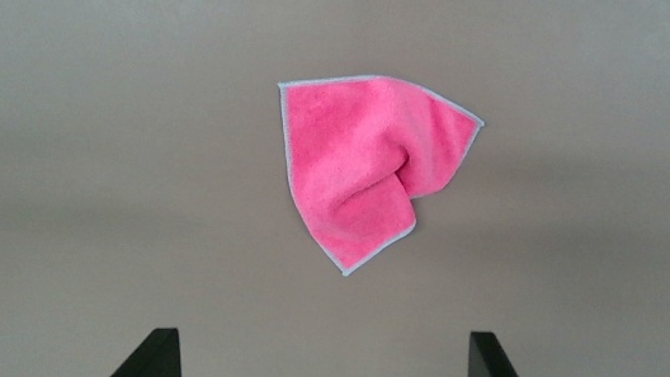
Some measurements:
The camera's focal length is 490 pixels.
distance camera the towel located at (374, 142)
about 20.5in
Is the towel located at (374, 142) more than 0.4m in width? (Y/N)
N
